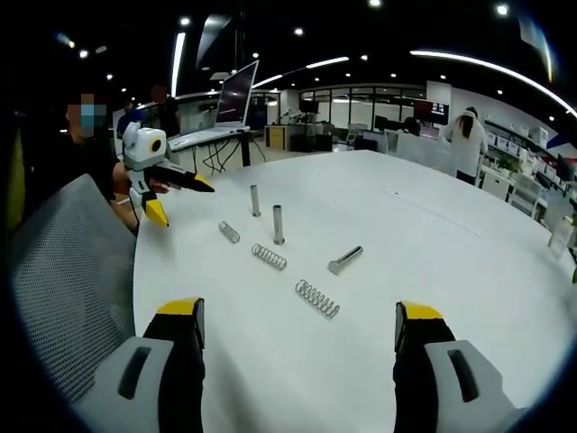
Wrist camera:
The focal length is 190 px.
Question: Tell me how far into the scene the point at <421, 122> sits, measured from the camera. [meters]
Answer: 2.430 m

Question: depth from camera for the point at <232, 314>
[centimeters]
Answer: 17.3 cm

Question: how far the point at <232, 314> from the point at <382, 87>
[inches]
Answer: 244.6 in

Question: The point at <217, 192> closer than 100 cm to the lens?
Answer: yes

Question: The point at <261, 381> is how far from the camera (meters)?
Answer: 0.114 m

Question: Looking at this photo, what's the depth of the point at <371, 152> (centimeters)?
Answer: 103.9 cm

